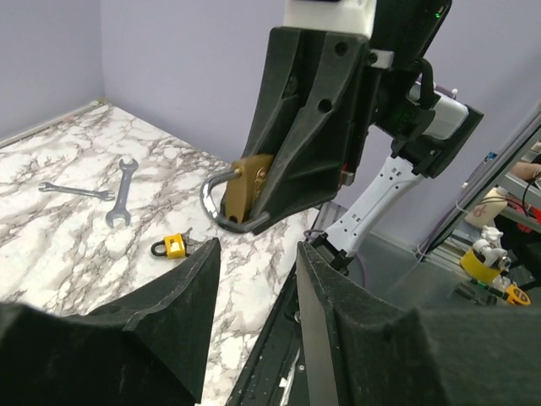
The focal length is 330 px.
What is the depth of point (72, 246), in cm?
62.3
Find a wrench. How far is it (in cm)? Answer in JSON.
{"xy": [119, 211], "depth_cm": 71.2}
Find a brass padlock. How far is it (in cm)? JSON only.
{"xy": [243, 190], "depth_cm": 17.3}
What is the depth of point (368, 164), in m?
0.850
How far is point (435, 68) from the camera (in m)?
0.669
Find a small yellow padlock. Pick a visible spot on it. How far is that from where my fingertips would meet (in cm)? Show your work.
Where the fingertips would meet: at (258, 248), depth ≈ 14.9 cm
Small yellow padlock: at (172, 249), depth ≈ 65.7 cm
Forward = object depth - fingertip depth = 65.7 - 14.9 = 50.8 cm
Right of the fingertips ≈ -19.4 cm
Down from the fingertips ≈ 6.5 cm
Total distance = √(forward² + right² + down²) = √(50.8² + (-19.4)² + 6.5²) = 54.8 cm
